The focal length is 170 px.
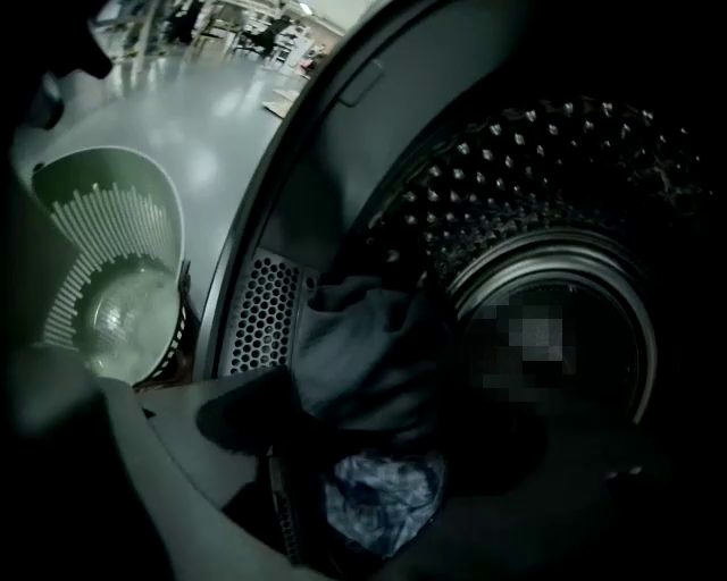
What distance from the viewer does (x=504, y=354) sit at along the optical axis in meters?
0.267

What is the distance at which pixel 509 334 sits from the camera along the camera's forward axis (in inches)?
10.85

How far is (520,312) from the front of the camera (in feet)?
0.905

